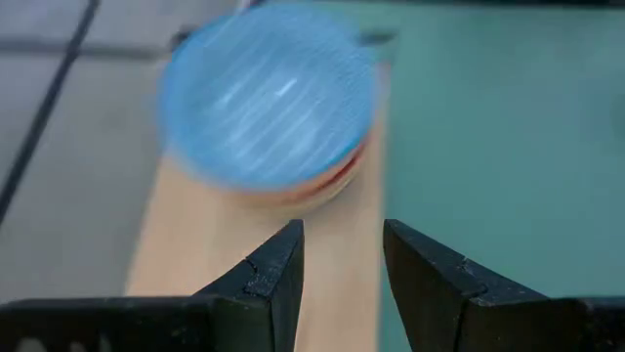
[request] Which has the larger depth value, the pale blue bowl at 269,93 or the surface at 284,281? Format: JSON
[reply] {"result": "pale blue bowl at 269,93"}
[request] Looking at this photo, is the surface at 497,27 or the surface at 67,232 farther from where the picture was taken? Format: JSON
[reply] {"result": "surface at 67,232"}
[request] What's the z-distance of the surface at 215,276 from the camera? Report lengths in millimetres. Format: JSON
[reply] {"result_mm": 249}
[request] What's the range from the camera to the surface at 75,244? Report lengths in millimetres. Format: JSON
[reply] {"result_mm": 1205}
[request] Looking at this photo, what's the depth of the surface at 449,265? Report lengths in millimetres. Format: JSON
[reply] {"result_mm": 71}
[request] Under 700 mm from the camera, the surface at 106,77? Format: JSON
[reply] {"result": false}
